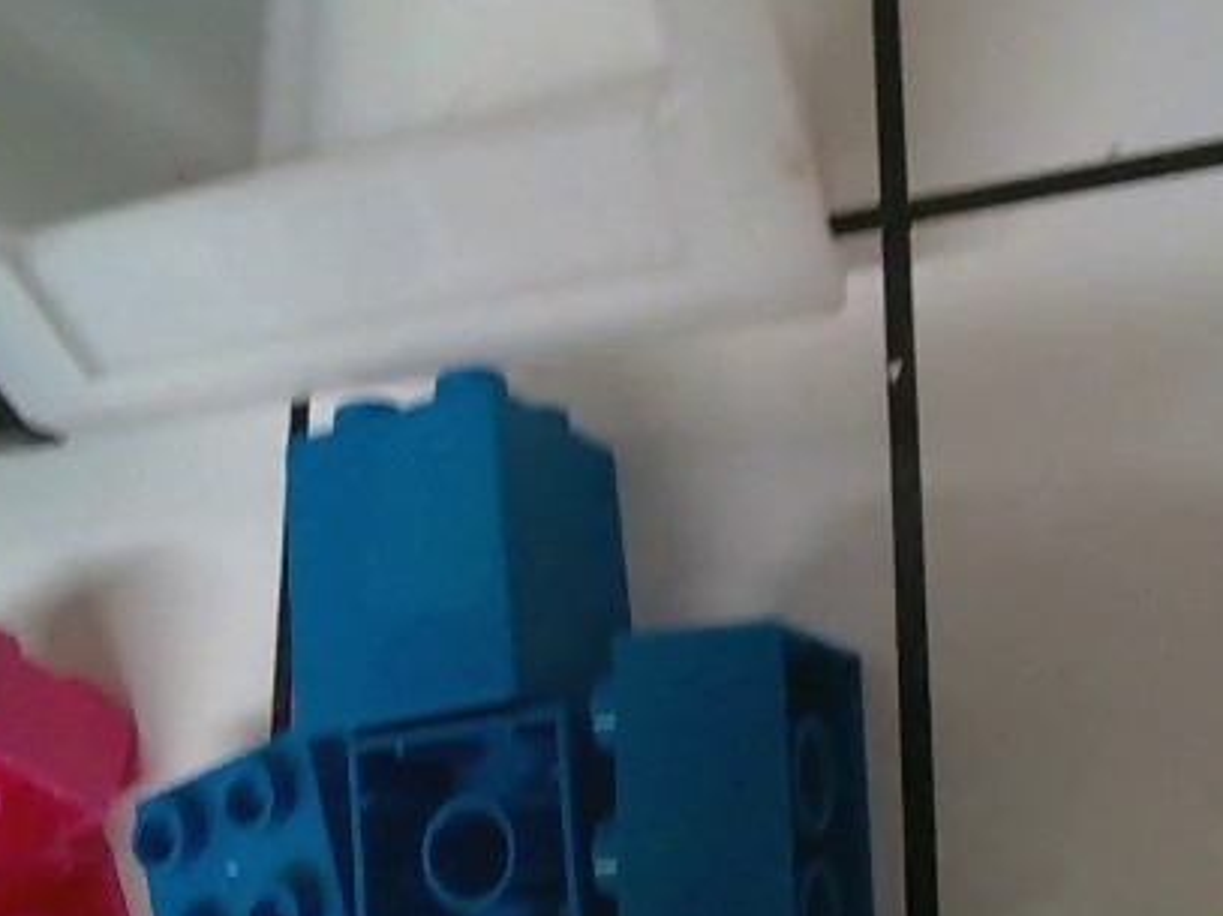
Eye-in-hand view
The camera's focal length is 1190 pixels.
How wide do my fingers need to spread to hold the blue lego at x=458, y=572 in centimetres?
4.2 centimeters or so.

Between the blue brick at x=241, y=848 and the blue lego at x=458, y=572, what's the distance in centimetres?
Close to 5.4 centimeters.

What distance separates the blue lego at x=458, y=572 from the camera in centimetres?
13.8 centimeters.

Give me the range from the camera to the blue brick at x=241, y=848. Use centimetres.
15.8 centimeters from the camera.

